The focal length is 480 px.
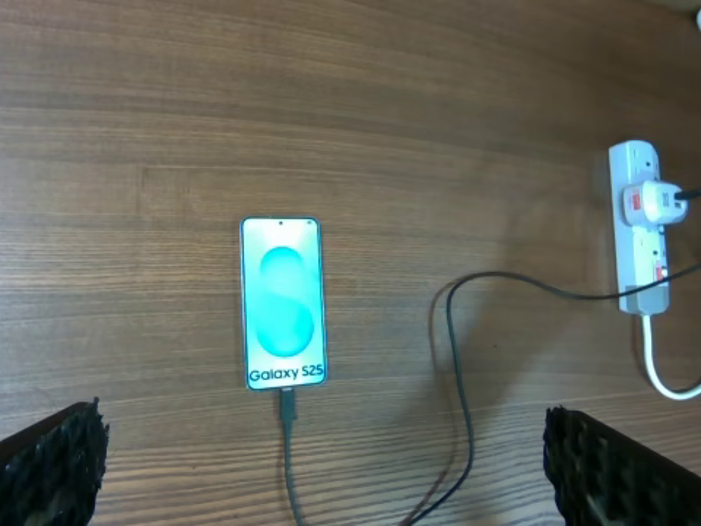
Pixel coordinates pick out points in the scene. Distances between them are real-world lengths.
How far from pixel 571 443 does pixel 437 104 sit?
1.506ft

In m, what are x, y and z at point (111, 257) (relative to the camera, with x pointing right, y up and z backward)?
(-0.189, 0.004, -0.366)

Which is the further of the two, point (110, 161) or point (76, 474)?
point (110, 161)

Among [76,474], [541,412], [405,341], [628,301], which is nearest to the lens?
[76,474]

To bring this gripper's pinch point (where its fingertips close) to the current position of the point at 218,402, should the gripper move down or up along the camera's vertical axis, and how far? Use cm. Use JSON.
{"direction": "down", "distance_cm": 8.1}

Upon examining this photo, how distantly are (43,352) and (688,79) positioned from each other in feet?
2.746

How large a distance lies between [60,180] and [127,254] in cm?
7.6

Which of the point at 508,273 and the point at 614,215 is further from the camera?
the point at 614,215

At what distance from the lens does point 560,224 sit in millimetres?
547

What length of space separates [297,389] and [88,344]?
17.1 centimetres

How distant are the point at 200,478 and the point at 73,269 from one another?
0.192 m

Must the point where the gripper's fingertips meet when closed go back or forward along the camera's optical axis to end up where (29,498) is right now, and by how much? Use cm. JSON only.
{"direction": "back", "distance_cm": 2.2}

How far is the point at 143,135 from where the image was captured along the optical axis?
15.18 inches

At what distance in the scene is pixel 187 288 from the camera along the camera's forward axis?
0.385 meters

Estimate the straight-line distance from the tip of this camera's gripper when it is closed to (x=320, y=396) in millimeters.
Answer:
334

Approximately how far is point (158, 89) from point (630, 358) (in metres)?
0.583

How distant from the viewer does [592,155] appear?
58.0cm

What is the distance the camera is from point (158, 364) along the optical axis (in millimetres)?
370

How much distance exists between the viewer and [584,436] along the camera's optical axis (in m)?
0.088

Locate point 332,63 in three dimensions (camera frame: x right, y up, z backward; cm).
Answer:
(-1.8, 19.4, -46.0)

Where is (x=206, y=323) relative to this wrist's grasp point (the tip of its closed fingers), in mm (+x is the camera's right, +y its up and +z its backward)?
(-115, -16, -292)

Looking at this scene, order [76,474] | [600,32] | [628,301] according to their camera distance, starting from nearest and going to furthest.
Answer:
1. [76,474]
2. [628,301]
3. [600,32]

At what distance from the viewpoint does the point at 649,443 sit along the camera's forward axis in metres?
0.562

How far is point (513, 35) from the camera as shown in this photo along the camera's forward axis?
555 mm

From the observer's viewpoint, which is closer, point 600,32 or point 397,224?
point 397,224

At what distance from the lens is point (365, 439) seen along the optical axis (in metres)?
0.429

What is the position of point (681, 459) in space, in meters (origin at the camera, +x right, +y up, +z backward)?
(0.400, -0.238, -0.580)
